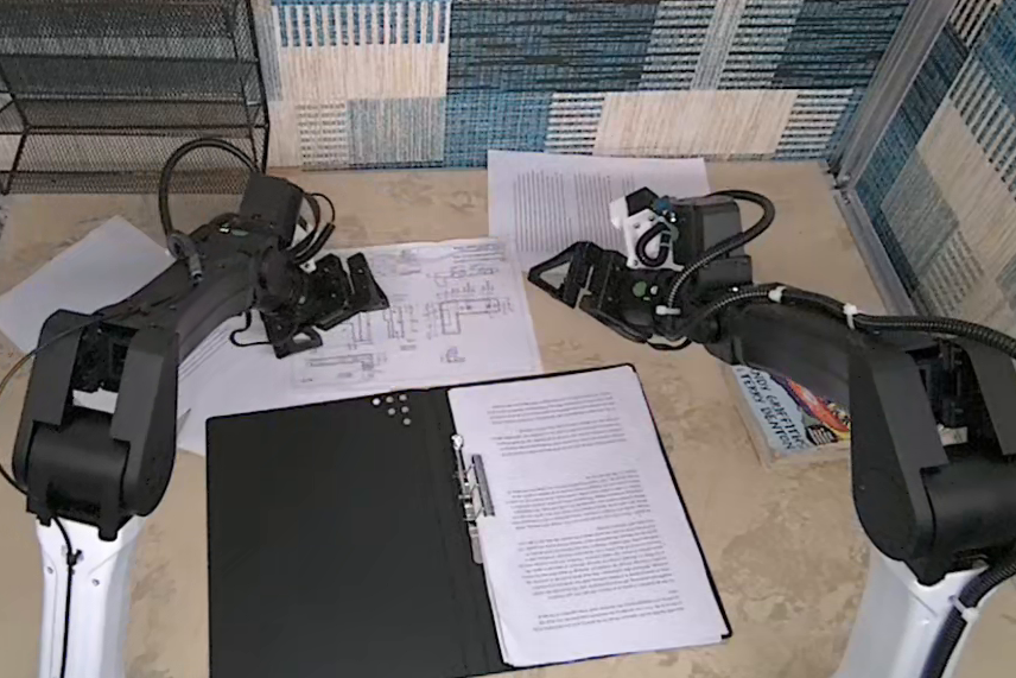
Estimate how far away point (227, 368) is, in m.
1.04
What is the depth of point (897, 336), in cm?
60.0
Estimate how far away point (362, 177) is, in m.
1.25
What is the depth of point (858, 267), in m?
1.13
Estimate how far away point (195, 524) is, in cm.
92.2
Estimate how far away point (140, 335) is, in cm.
60.2
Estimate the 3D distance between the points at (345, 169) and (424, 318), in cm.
29.1
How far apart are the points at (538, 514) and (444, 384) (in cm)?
18.3
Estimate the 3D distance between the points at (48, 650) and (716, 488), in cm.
66.1
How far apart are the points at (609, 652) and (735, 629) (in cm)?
12.1
